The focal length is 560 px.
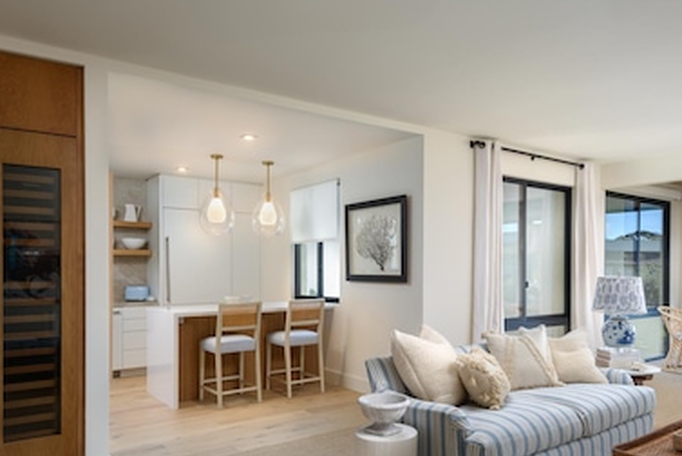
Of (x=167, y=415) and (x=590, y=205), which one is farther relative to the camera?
(x=590, y=205)

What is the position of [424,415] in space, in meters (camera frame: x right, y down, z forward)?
(0.43, 0.96, 2.74)

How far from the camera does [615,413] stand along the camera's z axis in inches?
121

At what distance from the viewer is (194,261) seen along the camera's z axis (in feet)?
23.6

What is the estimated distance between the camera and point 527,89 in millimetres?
3888

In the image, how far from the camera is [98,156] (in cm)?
345

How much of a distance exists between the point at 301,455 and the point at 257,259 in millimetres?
4257

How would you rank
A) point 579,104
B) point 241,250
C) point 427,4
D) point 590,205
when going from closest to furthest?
1. point 427,4
2. point 579,104
3. point 590,205
4. point 241,250

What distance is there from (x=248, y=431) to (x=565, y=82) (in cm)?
346

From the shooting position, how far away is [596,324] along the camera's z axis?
20.1 ft

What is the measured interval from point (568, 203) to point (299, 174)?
10.6 feet

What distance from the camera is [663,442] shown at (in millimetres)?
2472

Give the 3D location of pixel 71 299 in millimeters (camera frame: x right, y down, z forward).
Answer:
(-1548, 425, 3311)

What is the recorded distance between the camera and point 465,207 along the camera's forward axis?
521cm

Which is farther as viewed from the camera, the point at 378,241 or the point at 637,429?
the point at 378,241

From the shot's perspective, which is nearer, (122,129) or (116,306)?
(122,129)

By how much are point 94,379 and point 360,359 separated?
9.35 ft

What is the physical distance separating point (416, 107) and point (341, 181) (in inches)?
74.6

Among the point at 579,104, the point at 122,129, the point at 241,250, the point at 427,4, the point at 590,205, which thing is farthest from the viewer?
the point at 241,250

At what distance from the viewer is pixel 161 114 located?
14.9 ft

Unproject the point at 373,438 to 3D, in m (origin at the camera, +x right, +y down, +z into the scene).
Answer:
(0.16, 1.00, 2.54)

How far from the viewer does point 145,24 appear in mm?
3028

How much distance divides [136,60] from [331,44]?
1225mm
